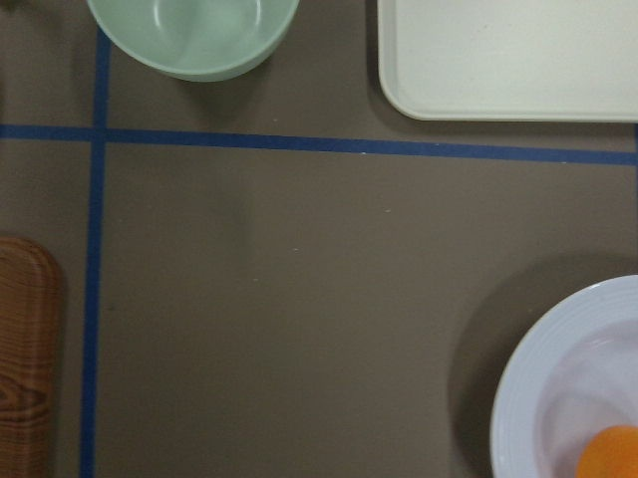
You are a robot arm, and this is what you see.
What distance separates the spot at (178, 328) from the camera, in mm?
The camera is separated from the spot at (178, 328) by 332 mm.

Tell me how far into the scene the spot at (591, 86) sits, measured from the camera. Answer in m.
The spot at (591, 86) sits 0.345 m from the camera.

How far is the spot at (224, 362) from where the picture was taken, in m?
Measured from the camera, the spot at (224, 362) is 0.331 m away.

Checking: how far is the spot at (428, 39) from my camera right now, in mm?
The distance between the lens and the spot at (428, 39) is 343 mm.

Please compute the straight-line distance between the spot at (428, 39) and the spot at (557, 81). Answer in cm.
The direct distance between the spot at (428, 39) and the spot at (557, 81) works out to 10.2 cm.

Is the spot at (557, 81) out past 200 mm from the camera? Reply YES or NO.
YES

